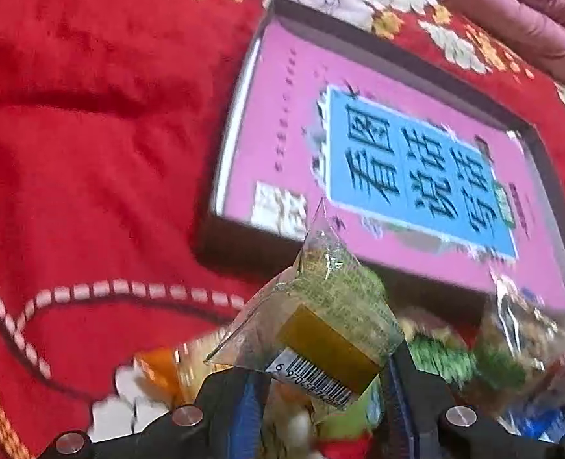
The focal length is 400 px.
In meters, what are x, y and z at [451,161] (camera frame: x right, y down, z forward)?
(0.138, -0.057, 0.306)

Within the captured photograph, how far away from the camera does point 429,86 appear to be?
0.346 metres

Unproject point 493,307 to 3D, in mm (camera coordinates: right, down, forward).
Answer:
(111, 42, 189)

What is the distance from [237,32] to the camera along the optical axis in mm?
289

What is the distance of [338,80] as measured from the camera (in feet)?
1.000

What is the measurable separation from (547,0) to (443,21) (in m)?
0.425

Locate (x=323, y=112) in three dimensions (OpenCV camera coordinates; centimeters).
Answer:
(2.8, -8.3, 27.6)

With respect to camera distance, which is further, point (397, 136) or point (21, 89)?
point (397, 136)

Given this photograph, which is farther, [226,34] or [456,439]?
[226,34]

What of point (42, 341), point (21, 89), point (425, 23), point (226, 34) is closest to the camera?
point (42, 341)

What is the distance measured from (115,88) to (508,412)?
29.4 cm

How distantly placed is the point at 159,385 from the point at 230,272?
0.065m

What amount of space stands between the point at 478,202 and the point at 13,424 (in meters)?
0.329

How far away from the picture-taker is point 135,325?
0.151 metres

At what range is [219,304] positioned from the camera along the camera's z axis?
17.2 centimetres

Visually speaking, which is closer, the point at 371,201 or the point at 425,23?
the point at 371,201

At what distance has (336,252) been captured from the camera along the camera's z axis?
0.365ft

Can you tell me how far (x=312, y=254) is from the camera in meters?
0.111

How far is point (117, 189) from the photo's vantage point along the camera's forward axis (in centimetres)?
18.1

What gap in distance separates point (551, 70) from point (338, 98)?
2.476 ft

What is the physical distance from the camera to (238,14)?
303mm

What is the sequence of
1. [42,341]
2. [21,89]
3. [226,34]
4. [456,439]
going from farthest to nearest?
1. [226,34]
2. [21,89]
3. [42,341]
4. [456,439]

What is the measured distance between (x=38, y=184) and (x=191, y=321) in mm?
99
